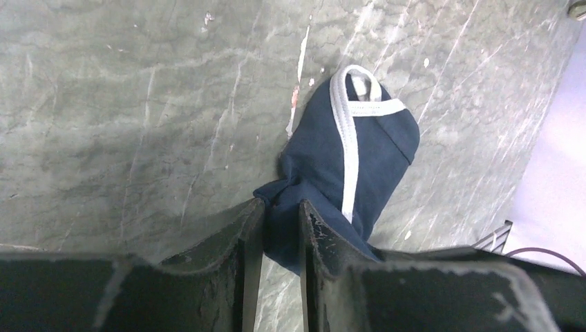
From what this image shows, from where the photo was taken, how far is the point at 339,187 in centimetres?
15.7

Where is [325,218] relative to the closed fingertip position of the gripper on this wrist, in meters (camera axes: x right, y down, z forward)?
(0.023, 0.008, 0.002)

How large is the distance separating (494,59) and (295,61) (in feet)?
0.84

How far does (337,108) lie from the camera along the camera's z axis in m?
0.15

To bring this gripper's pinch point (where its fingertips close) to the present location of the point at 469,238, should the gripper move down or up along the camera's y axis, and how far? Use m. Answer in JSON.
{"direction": "down", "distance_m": 0.088}

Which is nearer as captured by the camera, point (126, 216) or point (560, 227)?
point (126, 216)

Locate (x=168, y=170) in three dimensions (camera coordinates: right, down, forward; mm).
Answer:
(-48, 1, 116)

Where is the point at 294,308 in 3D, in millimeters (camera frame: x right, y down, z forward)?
(2, 96, 203)

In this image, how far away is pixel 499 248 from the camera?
0.62 meters

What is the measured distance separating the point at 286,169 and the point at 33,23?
10.2cm

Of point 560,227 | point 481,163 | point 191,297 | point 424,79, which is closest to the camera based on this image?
point 191,297

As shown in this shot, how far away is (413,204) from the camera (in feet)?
0.90

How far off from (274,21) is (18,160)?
0.10 metres

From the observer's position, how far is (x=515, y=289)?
3.2 centimetres

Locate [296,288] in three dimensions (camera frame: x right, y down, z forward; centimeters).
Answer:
(0.3, 8.0, 19.7)

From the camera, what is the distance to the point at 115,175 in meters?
0.10

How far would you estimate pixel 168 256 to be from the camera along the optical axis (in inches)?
5.03

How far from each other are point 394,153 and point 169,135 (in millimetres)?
138

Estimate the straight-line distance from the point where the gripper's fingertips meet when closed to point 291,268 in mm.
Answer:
35

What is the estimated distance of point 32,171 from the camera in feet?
0.29

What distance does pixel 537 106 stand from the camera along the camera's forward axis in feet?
1.52

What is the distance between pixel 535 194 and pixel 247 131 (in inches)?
26.82

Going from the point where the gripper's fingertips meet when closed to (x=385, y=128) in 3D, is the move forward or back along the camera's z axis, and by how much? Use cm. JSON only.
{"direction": "forward", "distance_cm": 3.4}

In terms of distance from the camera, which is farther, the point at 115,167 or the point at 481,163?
the point at 481,163

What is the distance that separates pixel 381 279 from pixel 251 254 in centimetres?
7.7

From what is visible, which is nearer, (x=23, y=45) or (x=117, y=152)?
(x=23, y=45)

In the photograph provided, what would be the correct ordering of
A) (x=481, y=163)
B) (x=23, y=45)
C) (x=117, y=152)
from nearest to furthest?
(x=23, y=45)
(x=117, y=152)
(x=481, y=163)
